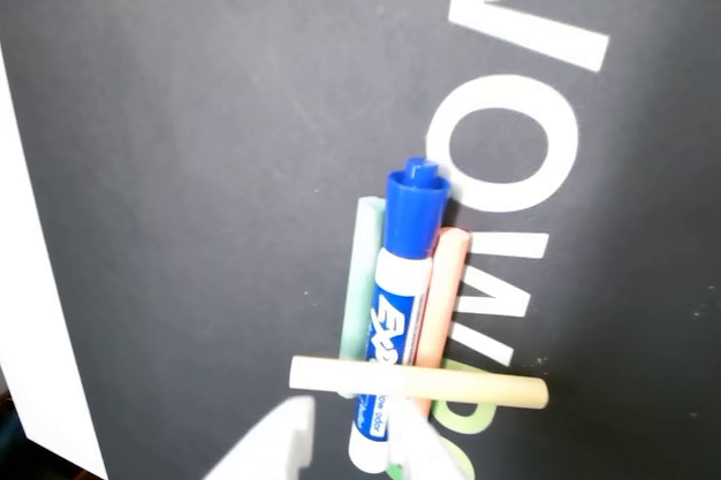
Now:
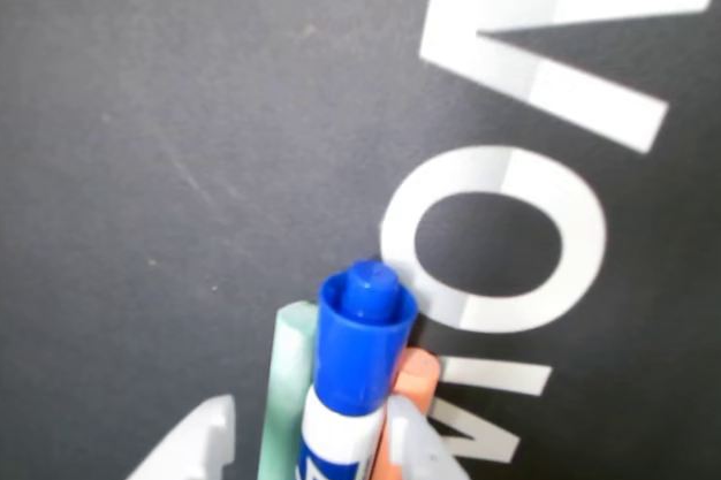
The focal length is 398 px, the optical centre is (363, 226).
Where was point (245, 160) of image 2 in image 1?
[339, 98]
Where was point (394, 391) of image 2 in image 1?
[436, 253]
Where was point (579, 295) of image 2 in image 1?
[564, 178]
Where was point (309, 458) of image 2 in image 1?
[381, 295]
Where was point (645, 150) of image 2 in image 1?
[597, 69]
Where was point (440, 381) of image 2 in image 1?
[469, 252]
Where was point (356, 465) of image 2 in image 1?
[413, 299]
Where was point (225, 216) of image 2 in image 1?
[325, 138]
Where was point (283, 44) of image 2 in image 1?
[364, 20]
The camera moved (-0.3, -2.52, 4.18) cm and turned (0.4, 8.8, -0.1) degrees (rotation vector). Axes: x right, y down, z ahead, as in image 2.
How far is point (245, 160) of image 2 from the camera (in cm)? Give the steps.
Same point in image 1: (339, 98)
Lens distortion: small
Without the rotation = (339, 98) rotated by (-0.4, -8.8, 0.1) degrees = (277, 98)
Shift in y = 98 - 160 = -62 px
Pixels from centre = 98 - 226 = -128 px
Depth = (focal length * move down - pixels from centre * move ahead) / shift = (398 * (-2.52) - (-128) * 4.18) / (-62) = (-1002.96 - (-535.04)) / (-62) = -467.92 / (-62) = 7.5 cm
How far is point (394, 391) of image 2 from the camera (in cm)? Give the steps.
Same point in image 1: (436, 253)
Lens distortion: small
Without the rotation = (436, 253) rotated by (-0.4, -8.8, 0.1) degrees = (374, 255)
Shift in y = 255 - 391 = -136 px
Pixels from centre = 255 - 226 = 29 px
Depth = (focal length * move down - pixels from centre * move ahead) / shift = (398 * (-2.52) - 29 * 4.18) / (-136) = (-1002.96 - 121.22) / (-136) = -1124.18 / (-136) = 8.3 cm
